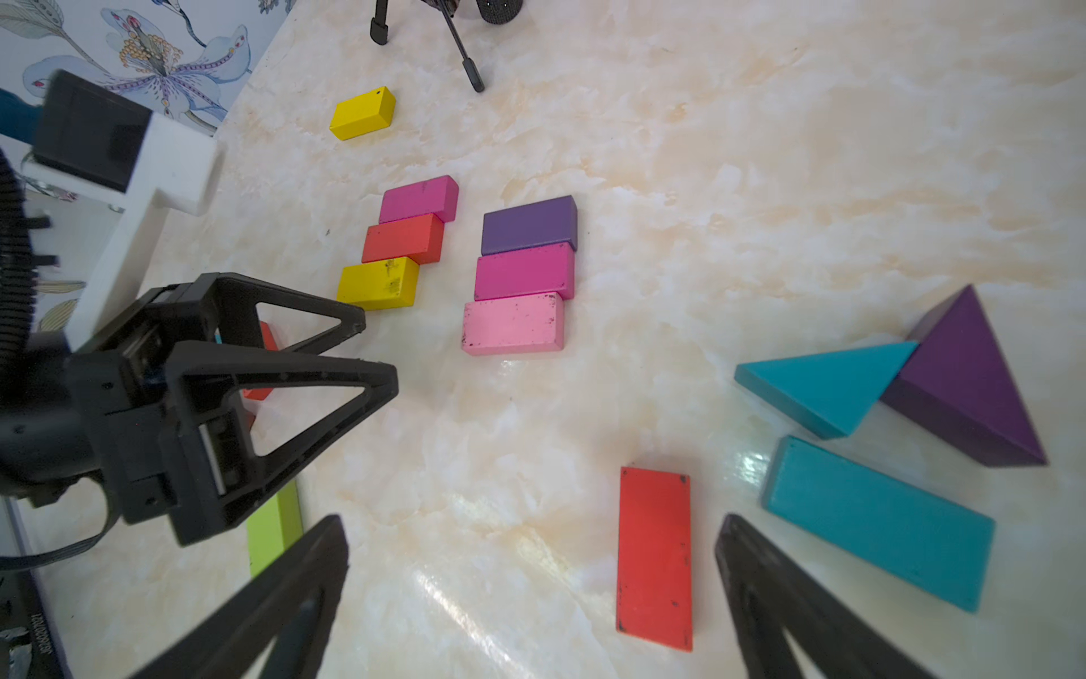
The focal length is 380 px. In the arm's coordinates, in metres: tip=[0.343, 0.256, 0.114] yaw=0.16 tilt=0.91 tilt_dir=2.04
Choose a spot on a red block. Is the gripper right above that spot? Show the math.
Red block: at (654, 616)
Going straight down, the gripper lands at: (609, 518)
Error right in the image ~ 0.018 m
Error up in the image ~ -0.032 m
Image right, in the arm's axes = (cos(yaw), sin(yaw)) = (cos(0.16), sin(0.16)) = (0.987, 0.159)
Image up, in the arm's axes = (-sin(yaw), cos(yaw)) = (-0.159, 0.987)
Move = error right * image right + error up * image up = 0.018 * (0.987, 0.159) + (-0.032) * (-0.159, 0.987) = (0.023, -0.029) m
Goal = tip + move = (0.343, 0.256) + (0.023, -0.029) = (0.366, 0.227) m
Length of the move = sqrt(0.023**2 + (-0.029)**2) = 0.037 m
Lined up (within 0.02 m)? 0.037 >= 0.02, so no
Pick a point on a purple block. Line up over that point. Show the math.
Purple block: at (533, 224)
Going straight down, the gripper lands at: (609, 518)
Error right in the image ~ -0.032 m
Error up in the image ~ 0.153 m
Image right, in the arm's axes = (cos(yaw), sin(yaw)) = (cos(0.16), sin(0.16)) = (0.987, 0.159)
Image up, in the arm's axes = (-sin(yaw), cos(yaw)) = (-0.159, 0.987)
Move = error right * image right + error up * image up = -0.032 * (0.987, 0.159) + 0.153 * (-0.159, 0.987) = (-0.056, 0.146) m
Goal = tip + move = (0.343, 0.256) + (-0.056, 0.146) = (0.287, 0.402) m
Length of the move = sqrt((-0.056)**2 + 0.146**2) = 0.156 m
Lined up already (within 0.02 m)? 0.156 >= 0.02, so no
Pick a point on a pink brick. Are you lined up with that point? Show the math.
Pink brick: at (537, 270)
Going straight down, the gripper lands at: (609, 518)
Error right in the image ~ -0.031 m
Error up in the image ~ 0.123 m
Image right, in the arm's axes = (cos(yaw), sin(yaw)) = (cos(0.16), sin(0.16)) = (0.987, 0.159)
Image up, in the arm's axes = (-sin(yaw), cos(yaw)) = (-0.159, 0.987)
Move = error right * image right + error up * image up = -0.031 * (0.987, 0.159) + 0.123 * (-0.159, 0.987) = (-0.050, 0.116) m
Goal = tip + move = (0.343, 0.256) + (-0.050, 0.116) = (0.293, 0.372) m
Length of the move = sqrt((-0.050)**2 + 0.116**2) = 0.126 m
Lined up (within 0.02 m)? 0.126 >= 0.02, so no
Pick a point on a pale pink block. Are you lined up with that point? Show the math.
Pale pink block: at (515, 323)
Going straight down, the gripper lands at: (609, 518)
Error right in the image ~ -0.045 m
Error up in the image ~ 0.094 m
Image right, in the arm's axes = (cos(yaw), sin(yaw)) = (cos(0.16), sin(0.16)) = (0.987, 0.159)
Image up, in the arm's axes = (-sin(yaw), cos(yaw)) = (-0.159, 0.987)
Move = error right * image right + error up * image up = -0.045 * (0.987, 0.159) + 0.094 * (-0.159, 0.987) = (-0.059, 0.086) m
Goal = tip + move = (0.343, 0.256) + (-0.059, 0.086) = (0.284, 0.342) m
Length of the move = sqrt((-0.059)**2 + 0.086**2) = 0.104 m
Lined up (within 0.02 m)? 0.104 >= 0.02, so no
